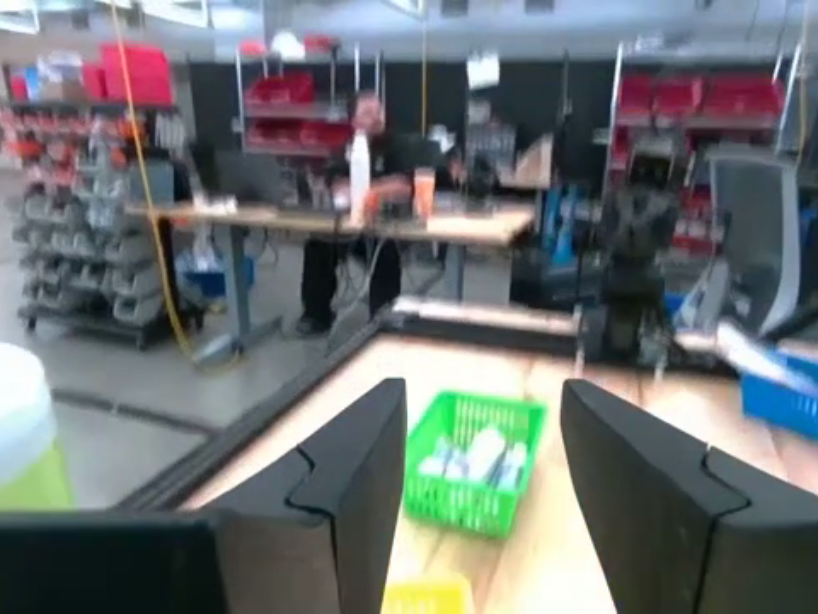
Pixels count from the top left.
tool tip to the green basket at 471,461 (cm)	41.3
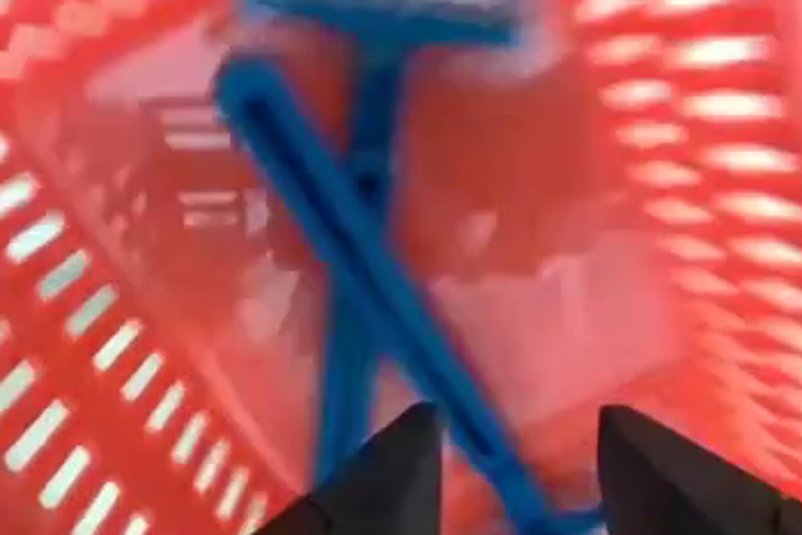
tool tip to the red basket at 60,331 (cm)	7.7
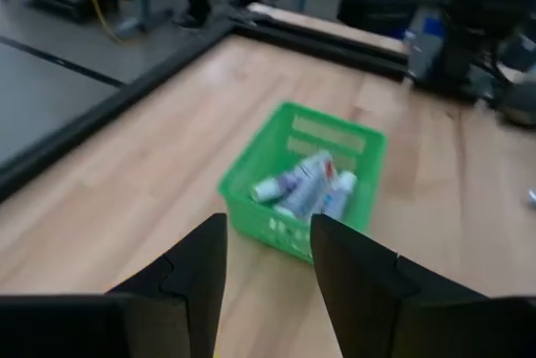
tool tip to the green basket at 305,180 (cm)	21.5
